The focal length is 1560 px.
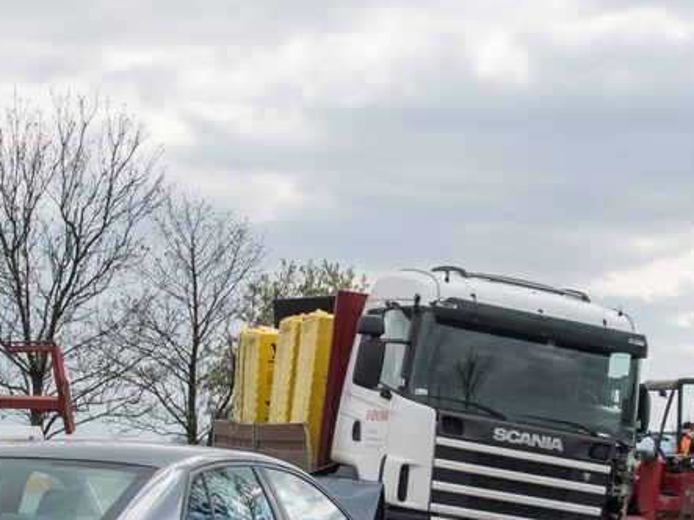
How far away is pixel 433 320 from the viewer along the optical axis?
14160 mm

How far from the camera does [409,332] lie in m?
14.2

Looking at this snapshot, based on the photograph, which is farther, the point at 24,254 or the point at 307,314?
the point at 24,254

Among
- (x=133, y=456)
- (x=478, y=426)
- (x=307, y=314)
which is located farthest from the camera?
(x=307, y=314)

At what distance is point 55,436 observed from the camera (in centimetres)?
1588

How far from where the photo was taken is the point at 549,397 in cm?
1427

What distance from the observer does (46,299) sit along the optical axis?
3388 centimetres

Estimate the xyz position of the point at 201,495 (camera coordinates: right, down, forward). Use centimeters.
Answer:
(-60, 98, 653)

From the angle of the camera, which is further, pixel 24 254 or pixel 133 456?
pixel 24 254

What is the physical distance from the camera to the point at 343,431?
49.6 feet

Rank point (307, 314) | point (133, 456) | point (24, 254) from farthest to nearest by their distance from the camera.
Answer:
point (24, 254), point (307, 314), point (133, 456)

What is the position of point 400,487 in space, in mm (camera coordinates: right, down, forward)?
(475, 2011, 13835)

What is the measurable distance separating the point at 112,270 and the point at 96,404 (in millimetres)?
2973

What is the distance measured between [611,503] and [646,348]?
1521mm

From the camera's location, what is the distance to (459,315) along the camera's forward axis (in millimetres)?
14115

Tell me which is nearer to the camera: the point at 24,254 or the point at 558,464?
the point at 558,464

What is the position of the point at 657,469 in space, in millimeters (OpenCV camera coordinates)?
(4074, 2748, 20404)

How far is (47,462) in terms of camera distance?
6516 mm

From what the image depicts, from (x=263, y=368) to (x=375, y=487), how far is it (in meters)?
7.36

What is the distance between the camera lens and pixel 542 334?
46.9 ft

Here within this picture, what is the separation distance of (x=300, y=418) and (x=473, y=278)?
96.1 inches

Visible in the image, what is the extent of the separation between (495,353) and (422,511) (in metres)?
1.60

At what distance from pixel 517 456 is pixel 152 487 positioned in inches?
313
